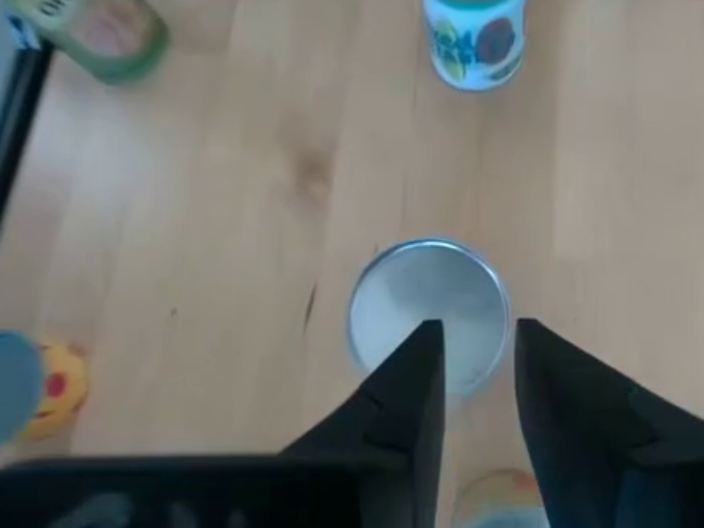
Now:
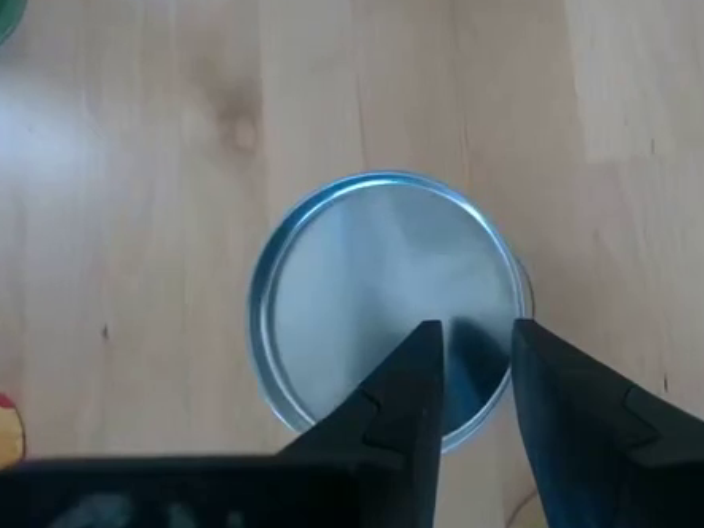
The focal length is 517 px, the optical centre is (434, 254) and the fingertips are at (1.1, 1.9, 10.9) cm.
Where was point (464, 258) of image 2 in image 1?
[482, 298]
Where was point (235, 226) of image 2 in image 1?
[296, 255]
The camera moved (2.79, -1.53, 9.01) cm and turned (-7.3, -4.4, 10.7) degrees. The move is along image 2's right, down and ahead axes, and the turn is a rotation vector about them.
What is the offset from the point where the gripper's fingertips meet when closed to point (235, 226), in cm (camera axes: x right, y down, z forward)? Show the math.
Match in image 1: (296, 255)
Lens distortion: small
Without the rotation = (296, 255) rotated by (7.3, 4.4, -10.7) degrees = (333, 211)
Disparity in x = 333 - 235 = 98 px
Pixels from centre = 333 - 434 = -101 px
Depth = (focal length · move right - pixels from centre · move ahead) / disparity = (517 · 2.79 - (-101) · 9.01) / 98 = (1442.43 - (-910.01)) / 98 = 2352.44 / 98 = 24.0 cm
Right of the camera = (x - centre x) · depth / focal length = (235 - 434) · 24.0 / 517 = -9.2 cm
Down from the camera = (y - centre y) · depth / focal length = (226 - 254) · 24.0 / 517 = -1.3 cm
Offset = (right, down, depth) - fingertips = (-9.2, -1.3, 24.0) - (1.1, 1.9, 10.9) = (-10.3, -3.2, 13.1) cm
Is that point where the fingertips would close? no
